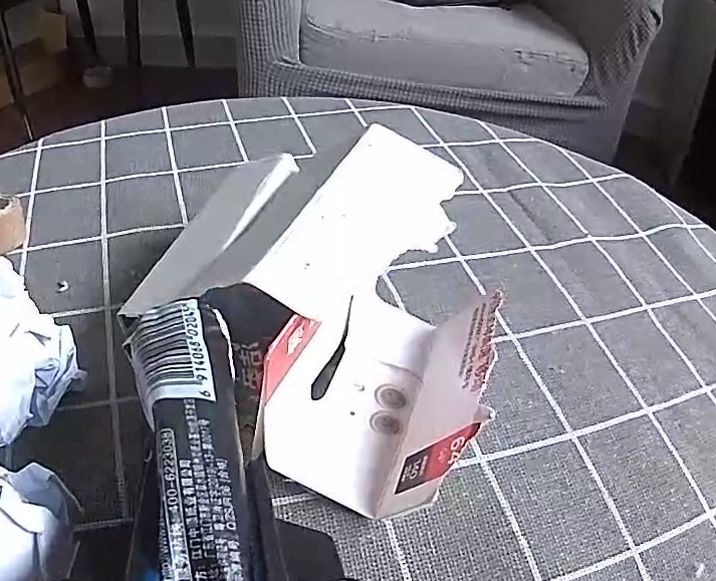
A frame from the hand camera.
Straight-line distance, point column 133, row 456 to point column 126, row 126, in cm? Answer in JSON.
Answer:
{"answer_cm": 19.3}
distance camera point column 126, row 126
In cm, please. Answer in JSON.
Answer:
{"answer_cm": 28.7}
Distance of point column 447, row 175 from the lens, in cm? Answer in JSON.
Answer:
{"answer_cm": 16.9}
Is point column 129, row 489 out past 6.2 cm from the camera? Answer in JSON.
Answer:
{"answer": true}
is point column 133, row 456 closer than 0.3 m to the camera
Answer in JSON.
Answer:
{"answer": true}
